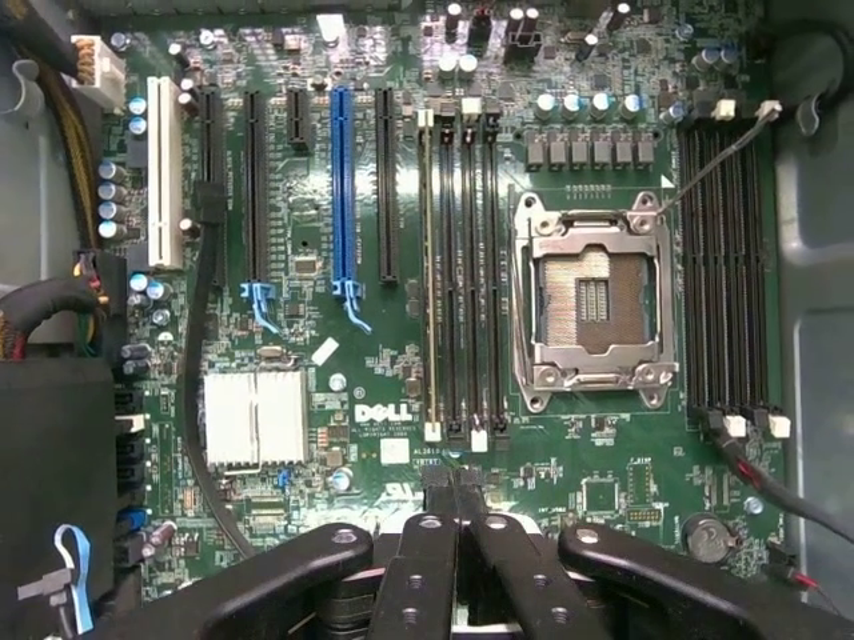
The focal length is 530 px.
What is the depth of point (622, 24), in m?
0.25
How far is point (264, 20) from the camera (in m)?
0.25
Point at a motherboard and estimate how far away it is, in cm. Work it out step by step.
Position in the image: (467, 279)
Edge pixels: (131, 306), (775, 281)
Span in pixels = sqrt((775 - 131)**2 + (306 - 281)**2) = 644 px
Physical span ~ 30.4 cm
Depth = focal length * physical span / span in pixels = 530 * 30.4 / 644 = 25.0 cm
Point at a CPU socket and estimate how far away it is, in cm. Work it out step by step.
Position in the image: (591, 296)
Edge pixels: (590, 210), (596, 391)
Span in pixels = sqrt((596 - 590)**2 + (391 - 210)**2) = 181 px
Physical span ~ 8.5 cm
Depth = focal length * physical span / span in pixels = 530 * 8.5 / 181 = 24.9 cm
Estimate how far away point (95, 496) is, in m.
0.21
